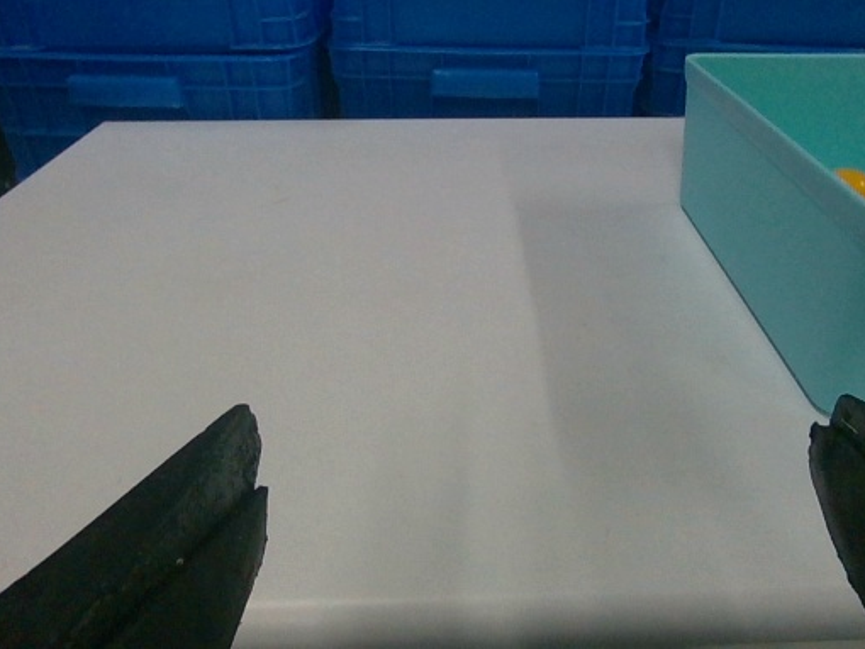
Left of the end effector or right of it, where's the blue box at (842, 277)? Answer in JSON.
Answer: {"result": "right"}
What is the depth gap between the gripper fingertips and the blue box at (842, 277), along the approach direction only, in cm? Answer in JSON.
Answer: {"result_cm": 15.3}
